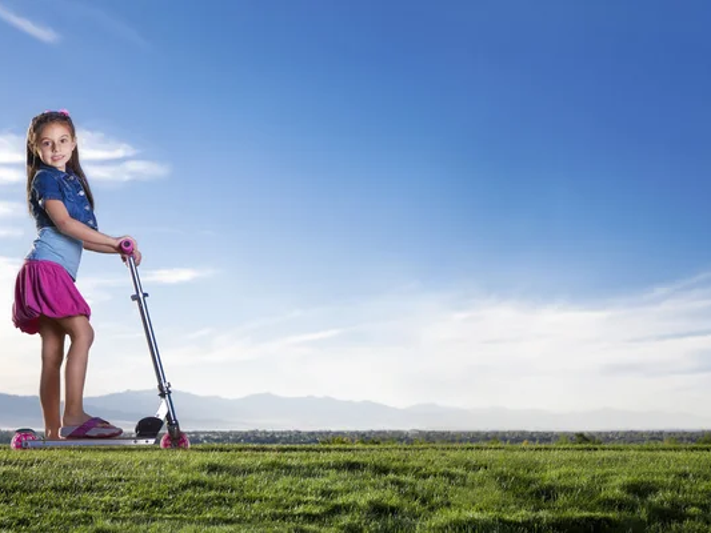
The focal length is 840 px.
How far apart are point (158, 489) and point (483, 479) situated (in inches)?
149

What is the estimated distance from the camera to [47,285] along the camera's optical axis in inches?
349

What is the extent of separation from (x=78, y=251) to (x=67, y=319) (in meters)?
0.74

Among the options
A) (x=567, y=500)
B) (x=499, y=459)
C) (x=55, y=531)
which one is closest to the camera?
(x=55, y=531)

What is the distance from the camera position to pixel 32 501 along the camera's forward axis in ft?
28.5

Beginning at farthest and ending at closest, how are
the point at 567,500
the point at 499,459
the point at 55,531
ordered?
the point at 499,459 > the point at 567,500 > the point at 55,531

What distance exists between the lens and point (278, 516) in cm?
849

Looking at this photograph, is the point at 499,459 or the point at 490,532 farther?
the point at 499,459

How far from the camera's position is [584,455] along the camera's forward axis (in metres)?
13.2

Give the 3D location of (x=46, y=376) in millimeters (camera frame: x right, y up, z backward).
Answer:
(-3394, -1207, -9224)

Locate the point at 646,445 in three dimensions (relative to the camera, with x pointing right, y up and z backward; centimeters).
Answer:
(606, -374, -1752)

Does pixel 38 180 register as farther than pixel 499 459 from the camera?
No

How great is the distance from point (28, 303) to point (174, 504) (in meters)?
2.62

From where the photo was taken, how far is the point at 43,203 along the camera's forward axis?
8.86 meters

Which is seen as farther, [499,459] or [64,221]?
[499,459]

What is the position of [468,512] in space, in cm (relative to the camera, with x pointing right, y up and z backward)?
(117, -254, -869)

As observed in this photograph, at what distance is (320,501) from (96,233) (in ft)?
12.1

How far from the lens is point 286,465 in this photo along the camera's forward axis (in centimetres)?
1034

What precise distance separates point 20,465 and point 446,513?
5038 mm

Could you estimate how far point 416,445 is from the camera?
666 inches

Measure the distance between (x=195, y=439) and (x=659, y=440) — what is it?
12298 millimetres

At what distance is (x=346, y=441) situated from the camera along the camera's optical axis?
17765 millimetres

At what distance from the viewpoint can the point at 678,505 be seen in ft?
31.2
